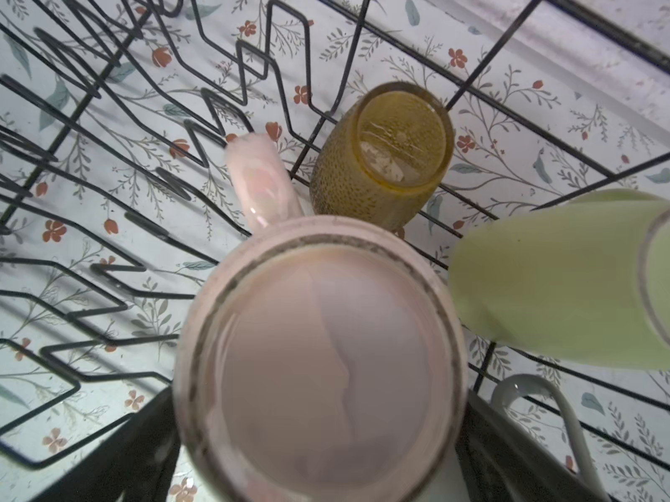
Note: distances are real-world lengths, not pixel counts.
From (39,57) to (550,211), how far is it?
367 mm

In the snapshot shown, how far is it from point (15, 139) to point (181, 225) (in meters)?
0.137

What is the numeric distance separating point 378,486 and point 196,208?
0.200 metres

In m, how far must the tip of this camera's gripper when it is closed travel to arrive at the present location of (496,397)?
0.186

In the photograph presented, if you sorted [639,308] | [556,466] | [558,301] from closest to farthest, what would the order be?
[556,466]
[639,308]
[558,301]

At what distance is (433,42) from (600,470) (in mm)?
364

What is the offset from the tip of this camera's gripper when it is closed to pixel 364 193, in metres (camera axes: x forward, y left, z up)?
(0.038, -0.020, 0.074)

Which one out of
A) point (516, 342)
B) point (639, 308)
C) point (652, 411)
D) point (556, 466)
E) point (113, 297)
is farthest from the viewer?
point (652, 411)

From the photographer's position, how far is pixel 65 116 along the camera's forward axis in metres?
0.201

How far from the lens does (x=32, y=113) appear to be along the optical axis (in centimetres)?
19.7

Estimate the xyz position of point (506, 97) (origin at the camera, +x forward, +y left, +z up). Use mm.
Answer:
(263, -155, 132)

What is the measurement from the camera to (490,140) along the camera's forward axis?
0.256 metres

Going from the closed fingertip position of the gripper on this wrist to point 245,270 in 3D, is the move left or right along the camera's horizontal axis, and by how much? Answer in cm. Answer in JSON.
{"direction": "left", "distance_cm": 1.7}

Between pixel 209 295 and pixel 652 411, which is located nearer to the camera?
pixel 209 295

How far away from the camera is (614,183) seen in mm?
271

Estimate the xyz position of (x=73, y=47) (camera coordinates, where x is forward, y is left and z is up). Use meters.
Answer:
(0.207, 0.208, 0.152)

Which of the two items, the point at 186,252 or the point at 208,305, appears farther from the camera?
the point at 186,252

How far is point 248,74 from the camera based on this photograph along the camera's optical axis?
0.742ft

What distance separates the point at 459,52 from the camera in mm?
260

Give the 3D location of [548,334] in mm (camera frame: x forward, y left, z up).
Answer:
(145, -104, -38)

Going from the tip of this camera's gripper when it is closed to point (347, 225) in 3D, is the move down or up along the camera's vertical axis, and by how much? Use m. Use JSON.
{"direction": "up", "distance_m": 0.055}

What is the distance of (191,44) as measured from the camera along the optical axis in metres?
0.221

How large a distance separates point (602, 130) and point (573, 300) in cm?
24.5

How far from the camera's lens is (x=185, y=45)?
8.66 inches

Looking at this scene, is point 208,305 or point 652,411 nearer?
point 208,305

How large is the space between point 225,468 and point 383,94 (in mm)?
139

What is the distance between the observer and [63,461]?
0.182 m
